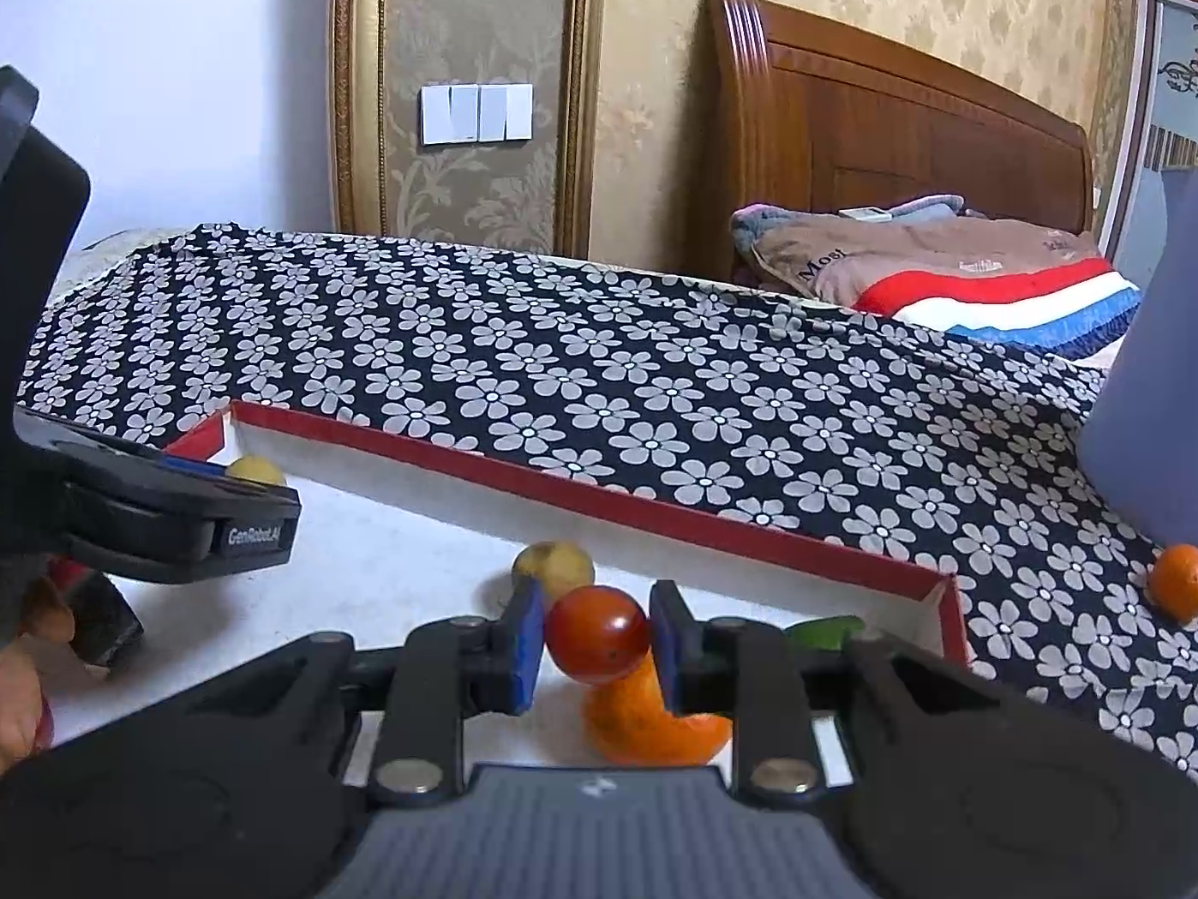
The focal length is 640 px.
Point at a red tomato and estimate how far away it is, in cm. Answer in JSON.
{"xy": [595, 627], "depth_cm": 13.0}
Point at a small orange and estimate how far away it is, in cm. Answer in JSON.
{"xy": [627, 724], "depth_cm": 16.3}
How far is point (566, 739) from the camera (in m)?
0.186
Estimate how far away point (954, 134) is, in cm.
126.9
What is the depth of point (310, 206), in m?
0.910
